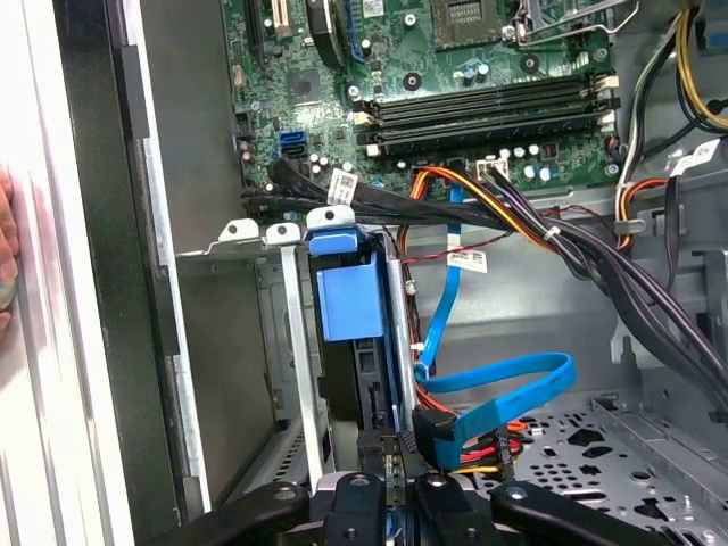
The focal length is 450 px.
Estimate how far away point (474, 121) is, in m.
0.285
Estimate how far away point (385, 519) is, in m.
0.094
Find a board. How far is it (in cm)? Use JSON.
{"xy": [291, 93], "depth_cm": 30.1}
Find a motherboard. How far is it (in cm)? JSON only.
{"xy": [378, 90], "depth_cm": 29.6}
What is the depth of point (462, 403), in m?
0.322
